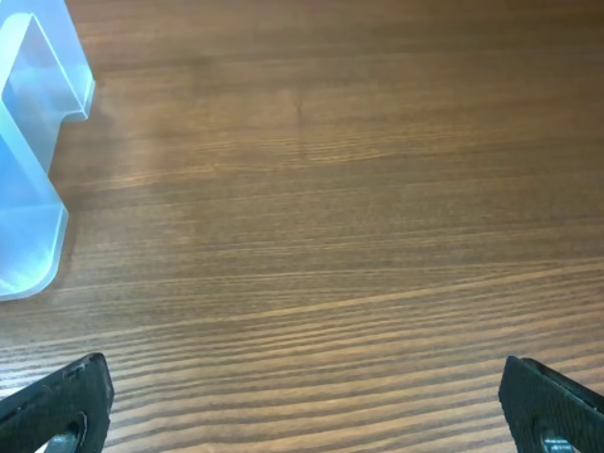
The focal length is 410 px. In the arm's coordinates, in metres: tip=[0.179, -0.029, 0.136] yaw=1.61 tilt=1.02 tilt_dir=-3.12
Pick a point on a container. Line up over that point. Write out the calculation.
Container: pixel (5, 77)
Where the gripper would land: (307, 444)
Gap right in the image ≈ -0.178 m
Gap up in the image ≈ 0.175 m
Image right, in the arm's axes = (cos(yaw), sin(yaw)) = (cos(1.61), sin(1.61)) = (-0.039, 0.999)
Image up, in the arm's axes = (-sin(yaw), cos(yaw)) = (-0.999, -0.039)
Move = gap right · image right + gap up · image up = -0.178 · (-0.039, 0.999) + 0.175 · (-0.999, -0.039) = (-0.168, -0.185) m
Goal = tip + move = (0.179, -0.029) + (-0.168, -0.185) = (0.011, -0.214) m
Distance to move = √((-0.168)² + (-0.185)²) = 0.250 m
Lined up to begin with (within 0.02 m)? 0.250 ≥ 0.02, so no
